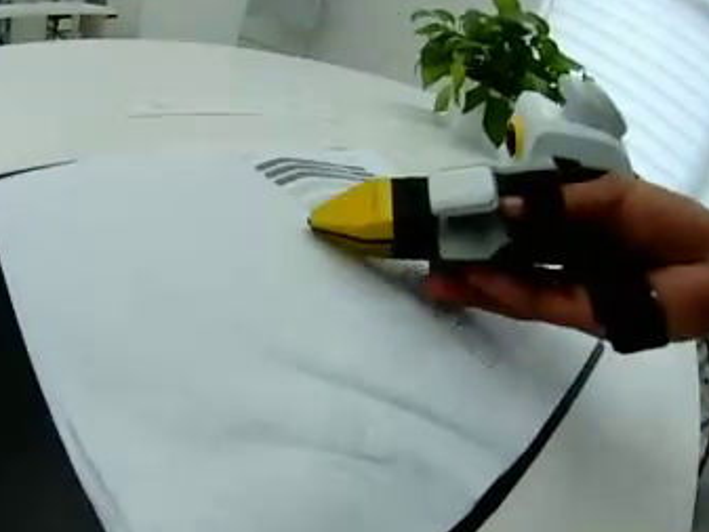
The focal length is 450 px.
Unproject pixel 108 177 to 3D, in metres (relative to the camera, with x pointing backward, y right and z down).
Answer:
(-0.253, -0.154, -0.064)

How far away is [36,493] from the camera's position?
94 mm

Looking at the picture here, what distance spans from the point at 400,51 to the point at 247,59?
6.955 ft

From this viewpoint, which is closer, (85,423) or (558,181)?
(85,423)

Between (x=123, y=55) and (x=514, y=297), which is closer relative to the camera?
(x=514, y=297)

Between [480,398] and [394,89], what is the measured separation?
48.34 inches

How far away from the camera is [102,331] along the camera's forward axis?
6.05 inches

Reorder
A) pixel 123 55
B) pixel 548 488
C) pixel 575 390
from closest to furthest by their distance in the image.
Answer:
pixel 548 488 < pixel 575 390 < pixel 123 55

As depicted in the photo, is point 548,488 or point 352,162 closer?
point 548,488

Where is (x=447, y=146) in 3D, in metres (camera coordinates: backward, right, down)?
(-0.746, 0.167, -0.209)

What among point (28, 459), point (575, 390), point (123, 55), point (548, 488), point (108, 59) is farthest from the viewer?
point (123, 55)

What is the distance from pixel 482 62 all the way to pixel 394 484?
859 millimetres

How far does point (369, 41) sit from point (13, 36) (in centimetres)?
352.1

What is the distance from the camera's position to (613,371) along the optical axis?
0.324m

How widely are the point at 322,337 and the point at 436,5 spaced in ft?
9.499

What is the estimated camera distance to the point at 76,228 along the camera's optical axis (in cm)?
20.1

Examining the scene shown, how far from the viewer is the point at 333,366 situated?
0.602ft

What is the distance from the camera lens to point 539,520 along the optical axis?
0.168m

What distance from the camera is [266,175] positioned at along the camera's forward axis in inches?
12.68

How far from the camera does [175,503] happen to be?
0.362 ft

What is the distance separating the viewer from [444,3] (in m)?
2.421

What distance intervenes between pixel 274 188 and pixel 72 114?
0.741 ft

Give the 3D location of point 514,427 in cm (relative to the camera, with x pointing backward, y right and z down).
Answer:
(-19.5, 8.1, 7.2)
